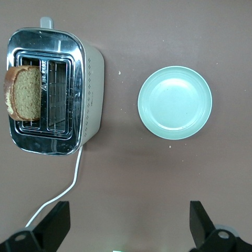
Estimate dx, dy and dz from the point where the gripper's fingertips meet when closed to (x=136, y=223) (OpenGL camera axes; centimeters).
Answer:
(3.0, -25.2, -49.0)

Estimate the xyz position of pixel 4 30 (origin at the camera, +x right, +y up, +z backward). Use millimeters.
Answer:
(-327, 259, -580)

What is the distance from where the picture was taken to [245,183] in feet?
1.91

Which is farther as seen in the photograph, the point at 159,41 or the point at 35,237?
the point at 159,41

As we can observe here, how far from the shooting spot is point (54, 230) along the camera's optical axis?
0.13m

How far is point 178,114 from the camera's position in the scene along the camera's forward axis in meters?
0.56

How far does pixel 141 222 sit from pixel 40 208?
0.33 m

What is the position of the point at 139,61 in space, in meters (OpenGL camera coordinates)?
(0.037, 0.175, -0.550)

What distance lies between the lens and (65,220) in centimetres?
14.7

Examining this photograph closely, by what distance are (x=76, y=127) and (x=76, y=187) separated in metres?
0.30

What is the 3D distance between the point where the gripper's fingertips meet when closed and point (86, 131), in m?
0.31

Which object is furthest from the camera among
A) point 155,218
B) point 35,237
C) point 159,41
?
point 155,218

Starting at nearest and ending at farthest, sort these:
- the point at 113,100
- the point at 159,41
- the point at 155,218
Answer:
the point at 159,41 → the point at 113,100 → the point at 155,218

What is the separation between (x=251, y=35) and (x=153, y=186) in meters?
0.50

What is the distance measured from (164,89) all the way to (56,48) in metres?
0.29

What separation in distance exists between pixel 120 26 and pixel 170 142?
1.129ft

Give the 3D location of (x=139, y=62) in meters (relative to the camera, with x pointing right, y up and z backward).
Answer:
(0.037, 0.171, -0.551)

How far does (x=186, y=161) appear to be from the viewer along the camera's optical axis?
1.939 feet

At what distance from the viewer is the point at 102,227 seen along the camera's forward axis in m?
0.67

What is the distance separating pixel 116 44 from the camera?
21.62 inches

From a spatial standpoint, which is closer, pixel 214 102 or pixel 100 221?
pixel 214 102

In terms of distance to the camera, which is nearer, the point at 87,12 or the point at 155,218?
the point at 87,12

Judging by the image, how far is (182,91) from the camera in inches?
21.42

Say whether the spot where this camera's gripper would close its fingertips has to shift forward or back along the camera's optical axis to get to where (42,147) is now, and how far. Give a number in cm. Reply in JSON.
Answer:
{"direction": "forward", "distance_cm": 27.3}

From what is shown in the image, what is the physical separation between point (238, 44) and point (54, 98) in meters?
0.47

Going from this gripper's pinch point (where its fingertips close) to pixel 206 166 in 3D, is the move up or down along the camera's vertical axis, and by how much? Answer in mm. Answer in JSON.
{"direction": "down", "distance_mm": 57}

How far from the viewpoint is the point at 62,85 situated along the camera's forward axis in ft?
1.47
